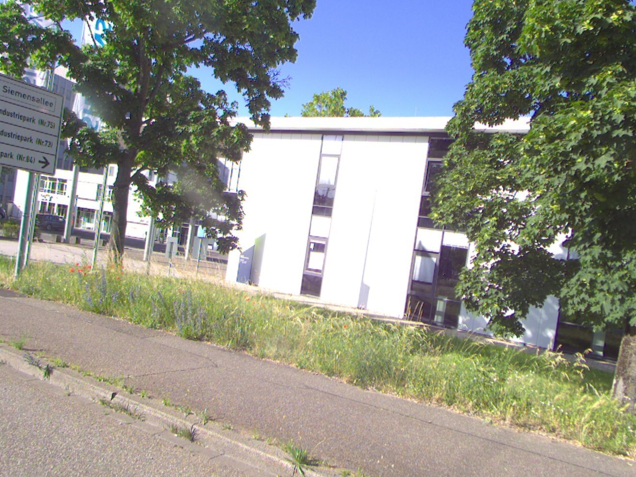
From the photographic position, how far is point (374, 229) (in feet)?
76.0

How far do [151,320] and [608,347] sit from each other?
19.3 meters

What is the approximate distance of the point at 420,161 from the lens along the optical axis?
879 inches

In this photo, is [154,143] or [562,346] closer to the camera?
[154,143]

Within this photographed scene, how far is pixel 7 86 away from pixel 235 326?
7359 millimetres

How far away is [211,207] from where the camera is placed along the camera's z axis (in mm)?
14862

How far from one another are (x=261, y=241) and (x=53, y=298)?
16.7 meters

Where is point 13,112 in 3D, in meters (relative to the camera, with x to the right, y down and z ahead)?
(-6.45, -2.55, 10.95)

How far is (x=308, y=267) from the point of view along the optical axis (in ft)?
81.2

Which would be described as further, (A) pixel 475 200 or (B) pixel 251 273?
(B) pixel 251 273

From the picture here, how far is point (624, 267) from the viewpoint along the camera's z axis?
24.5ft

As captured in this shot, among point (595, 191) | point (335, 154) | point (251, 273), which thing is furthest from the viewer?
point (251, 273)

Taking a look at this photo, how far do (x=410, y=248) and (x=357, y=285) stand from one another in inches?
116

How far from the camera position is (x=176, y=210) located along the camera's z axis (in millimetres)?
17800

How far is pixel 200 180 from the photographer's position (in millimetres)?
17207

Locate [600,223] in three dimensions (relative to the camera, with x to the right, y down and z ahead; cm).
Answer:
(325, -16, 593)

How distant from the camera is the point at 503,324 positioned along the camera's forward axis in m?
8.97

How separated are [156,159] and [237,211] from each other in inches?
104

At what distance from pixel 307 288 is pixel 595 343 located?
14.8m

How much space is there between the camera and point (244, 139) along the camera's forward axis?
494 inches

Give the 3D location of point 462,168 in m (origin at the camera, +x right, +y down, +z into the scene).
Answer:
(2.97, -1.38, 10.73)

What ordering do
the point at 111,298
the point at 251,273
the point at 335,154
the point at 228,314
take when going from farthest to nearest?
the point at 251,273
the point at 335,154
the point at 111,298
the point at 228,314

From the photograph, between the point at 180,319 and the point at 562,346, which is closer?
the point at 180,319
